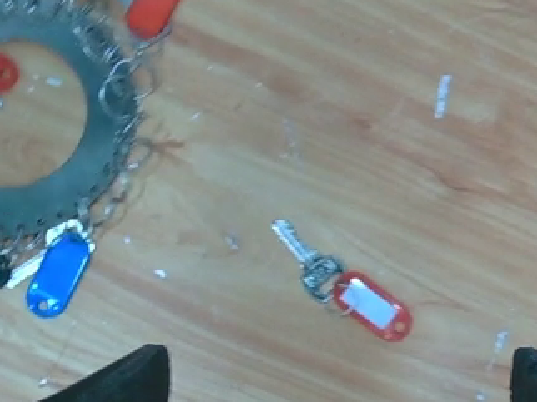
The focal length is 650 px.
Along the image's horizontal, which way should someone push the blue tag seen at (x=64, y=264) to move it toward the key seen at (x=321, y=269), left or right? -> Right
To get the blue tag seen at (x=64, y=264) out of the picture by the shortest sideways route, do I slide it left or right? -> Left
